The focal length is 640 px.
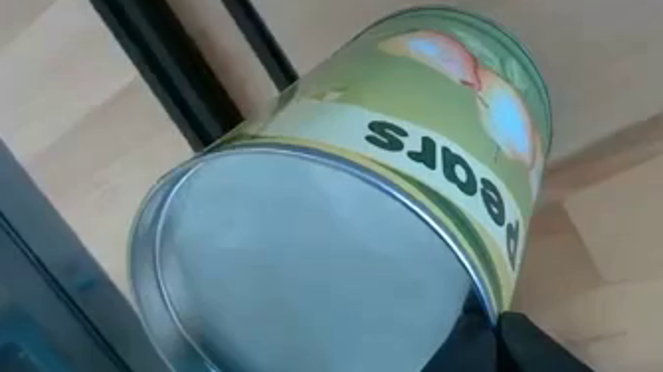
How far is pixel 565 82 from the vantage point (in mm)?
209

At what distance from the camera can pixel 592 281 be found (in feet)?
0.920

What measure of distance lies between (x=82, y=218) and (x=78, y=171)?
29 millimetres

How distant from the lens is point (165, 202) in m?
0.123

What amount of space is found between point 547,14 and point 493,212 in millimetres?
117

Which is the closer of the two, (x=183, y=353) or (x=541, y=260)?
(x=183, y=353)

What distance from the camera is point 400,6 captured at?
0.724 ft

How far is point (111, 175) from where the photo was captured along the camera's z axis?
0.355 meters

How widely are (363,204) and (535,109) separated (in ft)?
0.211

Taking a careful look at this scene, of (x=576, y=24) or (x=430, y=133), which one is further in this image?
(x=576, y=24)

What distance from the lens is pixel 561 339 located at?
0.980 feet

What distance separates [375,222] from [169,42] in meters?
0.212

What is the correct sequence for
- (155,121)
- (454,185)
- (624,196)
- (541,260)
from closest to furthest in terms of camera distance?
(454,185) → (624,196) → (541,260) → (155,121)

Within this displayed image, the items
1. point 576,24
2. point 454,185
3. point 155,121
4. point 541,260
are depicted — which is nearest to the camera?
point 454,185

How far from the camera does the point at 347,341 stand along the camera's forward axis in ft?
0.419

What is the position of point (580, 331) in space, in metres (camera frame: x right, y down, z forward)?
(0.120, 0.070, 0.292)

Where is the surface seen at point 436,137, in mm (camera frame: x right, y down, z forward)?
(19, -8, 113)

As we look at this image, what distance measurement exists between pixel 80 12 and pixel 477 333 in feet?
0.931

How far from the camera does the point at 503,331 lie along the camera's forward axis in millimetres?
92

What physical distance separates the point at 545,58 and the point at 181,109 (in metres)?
0.166

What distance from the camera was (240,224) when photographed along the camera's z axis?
0.406ft

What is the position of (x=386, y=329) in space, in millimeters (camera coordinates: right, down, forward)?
(11, 28, 122)

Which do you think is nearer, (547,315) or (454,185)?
(454,185)
